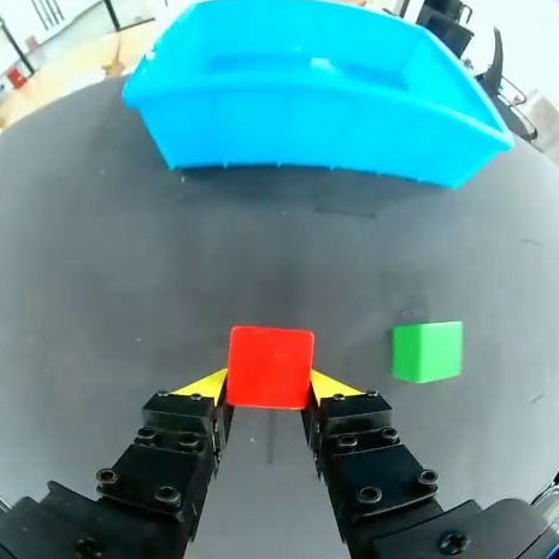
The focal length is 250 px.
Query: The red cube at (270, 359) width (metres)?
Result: 0.032 m
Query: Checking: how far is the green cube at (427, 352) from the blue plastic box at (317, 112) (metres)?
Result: 0.130 m
